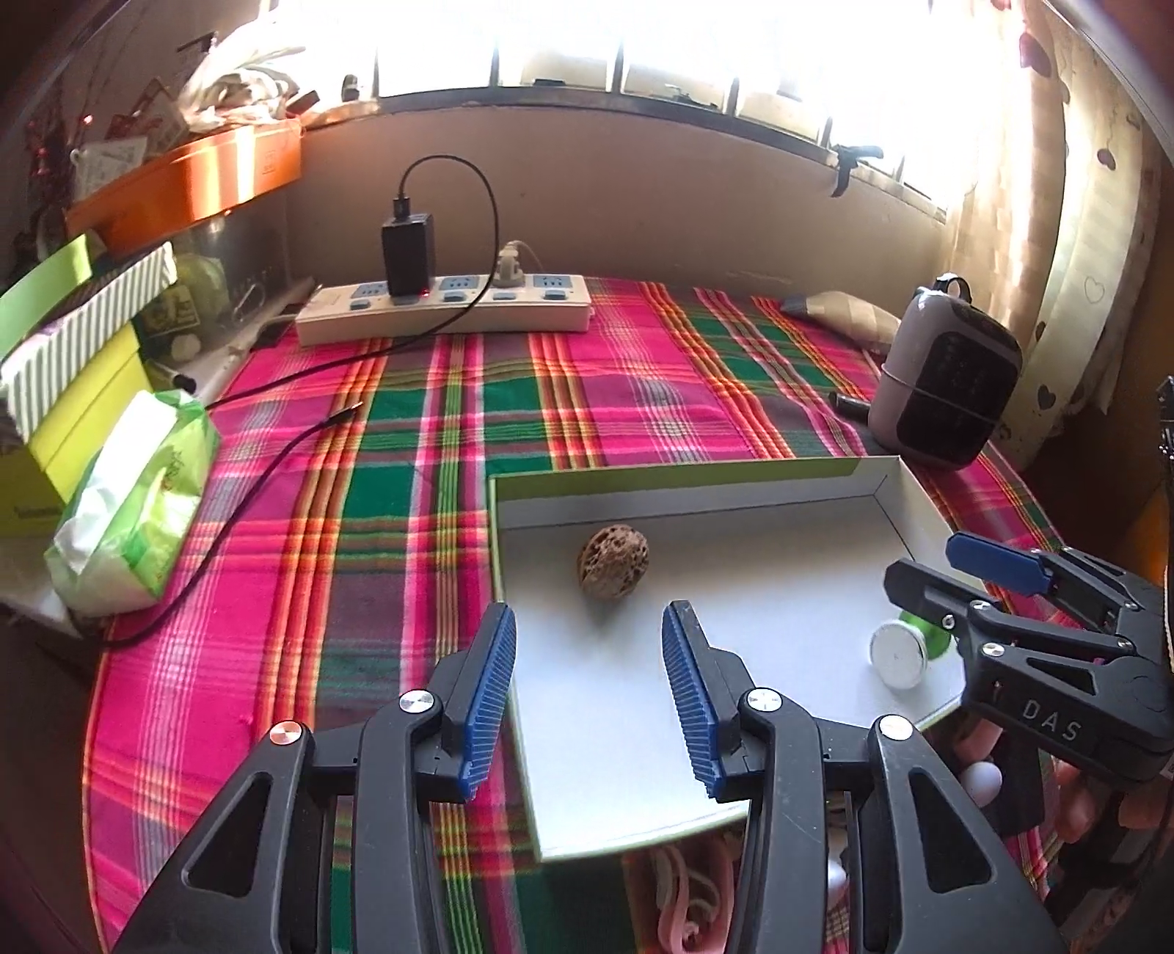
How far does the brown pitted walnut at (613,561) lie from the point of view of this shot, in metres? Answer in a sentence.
The estimated depth of the brown pitted walnut at (613,561) from the camera is 0.173 metres.
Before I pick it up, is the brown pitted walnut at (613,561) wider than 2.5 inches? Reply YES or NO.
NO
